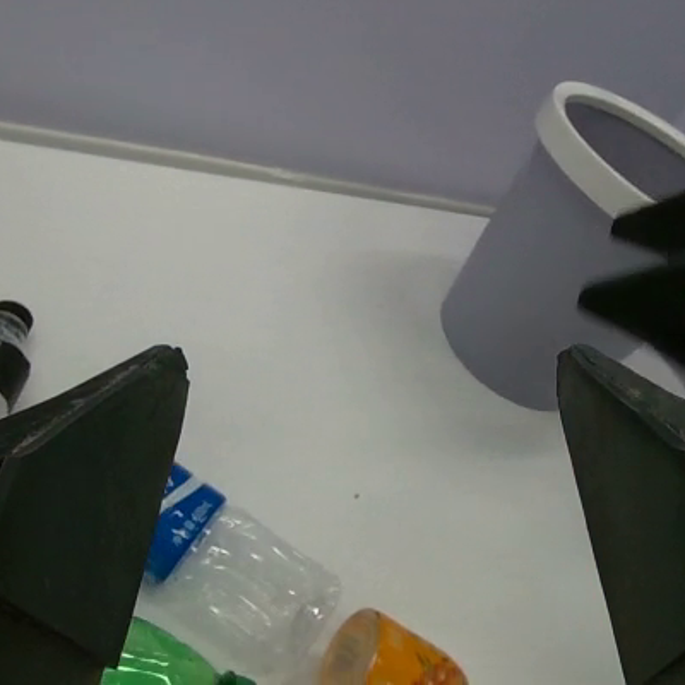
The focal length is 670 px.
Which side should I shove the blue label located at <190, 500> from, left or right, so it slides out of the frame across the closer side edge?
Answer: right
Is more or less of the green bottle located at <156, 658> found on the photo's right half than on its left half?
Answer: less
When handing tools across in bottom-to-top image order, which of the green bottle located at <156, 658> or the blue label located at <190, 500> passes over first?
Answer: the green bottle
